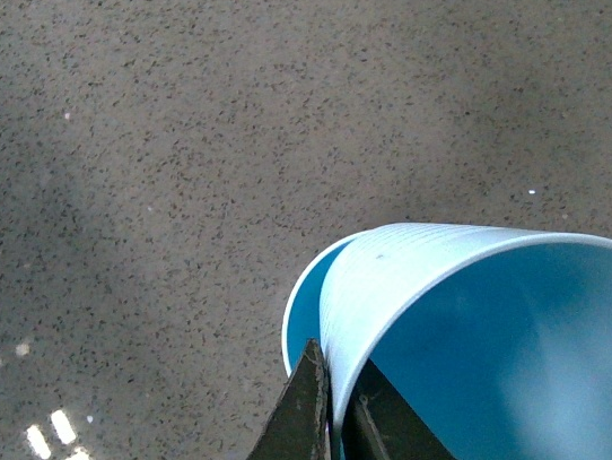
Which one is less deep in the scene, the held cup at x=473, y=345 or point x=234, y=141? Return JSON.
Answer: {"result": "held cup at x=473, y=345"}
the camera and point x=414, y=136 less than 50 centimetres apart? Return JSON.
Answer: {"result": true}
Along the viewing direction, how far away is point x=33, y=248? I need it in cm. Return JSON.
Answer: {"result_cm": 22}
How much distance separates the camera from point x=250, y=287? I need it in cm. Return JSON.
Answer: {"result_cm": 23}
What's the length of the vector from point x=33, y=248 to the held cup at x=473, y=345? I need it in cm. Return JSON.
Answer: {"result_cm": 21}
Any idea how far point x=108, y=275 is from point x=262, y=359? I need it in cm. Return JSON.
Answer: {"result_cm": 9}
